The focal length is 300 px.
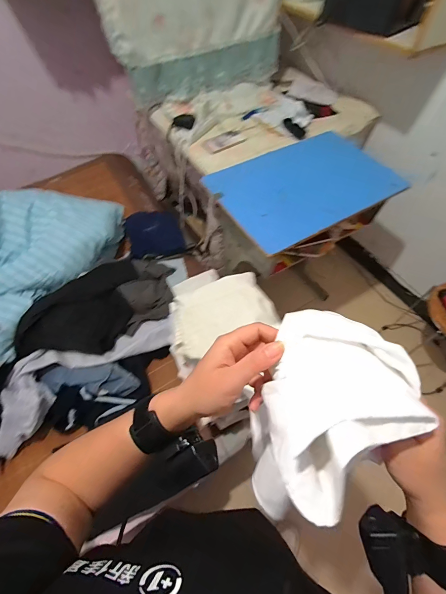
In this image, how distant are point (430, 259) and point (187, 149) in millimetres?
1254

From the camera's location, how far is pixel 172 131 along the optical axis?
1227 mm

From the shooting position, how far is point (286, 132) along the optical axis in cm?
121.7

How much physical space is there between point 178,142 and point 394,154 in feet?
3.21

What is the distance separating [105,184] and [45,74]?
50.8 centimetres

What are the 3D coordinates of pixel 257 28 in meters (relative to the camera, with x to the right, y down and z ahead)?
(0.140, -1.078, 1.190)

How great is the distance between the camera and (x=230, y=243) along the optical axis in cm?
121.6

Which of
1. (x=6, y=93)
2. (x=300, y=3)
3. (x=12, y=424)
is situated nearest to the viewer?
(x=12, y=424)

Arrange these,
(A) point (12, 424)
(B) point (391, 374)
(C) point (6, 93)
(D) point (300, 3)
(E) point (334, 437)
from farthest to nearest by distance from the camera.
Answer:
(C) point (6, 93), (D) point (300, 3), (A) point (12, 424), (B) point (391, 374), (E) point (334, 437)

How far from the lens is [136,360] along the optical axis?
3.102ft

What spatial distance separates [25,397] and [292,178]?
46.03 inches

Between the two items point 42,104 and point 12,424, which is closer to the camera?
point 12,424

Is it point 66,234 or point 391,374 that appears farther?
point 66,234

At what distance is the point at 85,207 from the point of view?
3.869 feet

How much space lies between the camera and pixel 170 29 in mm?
1074

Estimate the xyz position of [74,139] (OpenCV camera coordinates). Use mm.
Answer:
(-813, -864, 1620)

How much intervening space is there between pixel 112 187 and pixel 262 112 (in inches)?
32.63

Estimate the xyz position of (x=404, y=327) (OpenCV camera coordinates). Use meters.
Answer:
(0.977, 0.164, 1.593)

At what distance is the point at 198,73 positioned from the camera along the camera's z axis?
1.22 metres

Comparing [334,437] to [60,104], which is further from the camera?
[60,104]

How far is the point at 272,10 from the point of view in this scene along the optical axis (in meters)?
1.17

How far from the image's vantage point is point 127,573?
0.20 metres

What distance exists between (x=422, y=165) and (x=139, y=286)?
1.29m
